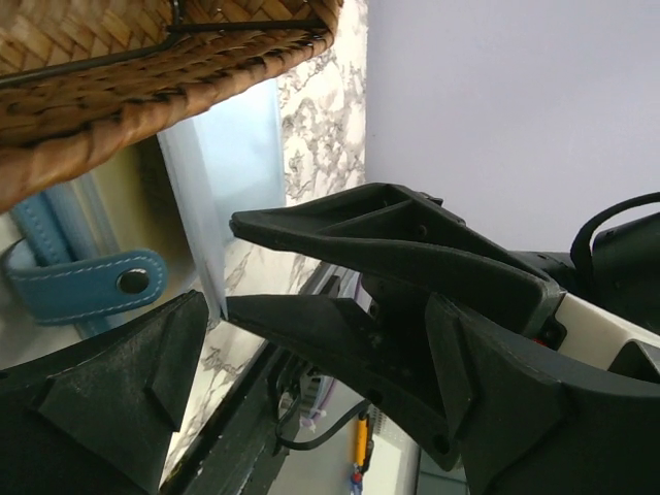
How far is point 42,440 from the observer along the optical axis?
6.7cm

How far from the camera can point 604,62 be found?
0.504 metres

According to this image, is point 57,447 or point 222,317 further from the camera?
point 222,317

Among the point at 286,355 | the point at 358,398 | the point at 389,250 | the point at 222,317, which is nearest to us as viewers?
the point at 389,250

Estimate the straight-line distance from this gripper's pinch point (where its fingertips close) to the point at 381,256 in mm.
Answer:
31

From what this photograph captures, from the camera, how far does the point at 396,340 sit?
19.4 centimetres

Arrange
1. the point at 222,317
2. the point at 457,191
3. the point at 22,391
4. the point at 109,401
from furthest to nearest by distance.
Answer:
the point at 457,191
the point at 222,317
the point at 109,401
the point at 22,391

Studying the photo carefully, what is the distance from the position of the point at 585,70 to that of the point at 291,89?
1.380ft

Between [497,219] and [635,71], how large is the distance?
24.8cm

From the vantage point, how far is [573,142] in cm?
55.1

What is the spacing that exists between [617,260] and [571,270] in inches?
0.97

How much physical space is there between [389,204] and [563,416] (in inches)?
5.76

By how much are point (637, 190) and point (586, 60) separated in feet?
0.629

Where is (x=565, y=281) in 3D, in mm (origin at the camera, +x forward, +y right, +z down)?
(199, 115, 14)

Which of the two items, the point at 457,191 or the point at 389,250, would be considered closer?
the point at 389,250

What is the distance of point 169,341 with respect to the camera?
117 mm

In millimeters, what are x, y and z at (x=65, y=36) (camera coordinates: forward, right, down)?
(133, -89, -72)

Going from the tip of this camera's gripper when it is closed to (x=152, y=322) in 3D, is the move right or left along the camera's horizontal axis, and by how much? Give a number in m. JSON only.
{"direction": "left", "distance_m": 0.043}

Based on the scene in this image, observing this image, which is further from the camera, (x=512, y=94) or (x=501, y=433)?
(x=512, y=94)

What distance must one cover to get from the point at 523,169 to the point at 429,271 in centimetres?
51.6

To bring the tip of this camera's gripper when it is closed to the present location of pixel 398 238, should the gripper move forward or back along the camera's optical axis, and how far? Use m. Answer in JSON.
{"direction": "forward", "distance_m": 0.036}

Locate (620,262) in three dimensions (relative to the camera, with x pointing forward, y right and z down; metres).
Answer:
(0.183, 0.132, 0.005)

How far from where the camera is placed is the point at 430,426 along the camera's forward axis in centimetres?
16.0

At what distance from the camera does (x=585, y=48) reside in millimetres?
504

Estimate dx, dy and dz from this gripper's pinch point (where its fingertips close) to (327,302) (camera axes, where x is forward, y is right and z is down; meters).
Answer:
(0.058, 0.004, 0.007)

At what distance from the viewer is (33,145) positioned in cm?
6.0

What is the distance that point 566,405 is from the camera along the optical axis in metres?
0.062
